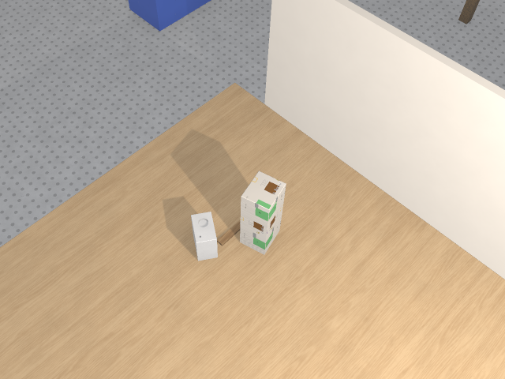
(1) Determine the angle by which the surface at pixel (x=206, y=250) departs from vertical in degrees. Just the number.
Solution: 0
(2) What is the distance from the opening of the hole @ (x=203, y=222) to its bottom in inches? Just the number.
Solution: 0.2
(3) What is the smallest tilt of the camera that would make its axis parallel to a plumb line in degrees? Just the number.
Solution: 34
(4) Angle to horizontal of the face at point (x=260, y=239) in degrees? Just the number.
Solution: 90
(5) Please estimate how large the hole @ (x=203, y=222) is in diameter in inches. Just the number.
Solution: 0.8
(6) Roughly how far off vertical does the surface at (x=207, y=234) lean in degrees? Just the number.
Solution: 90
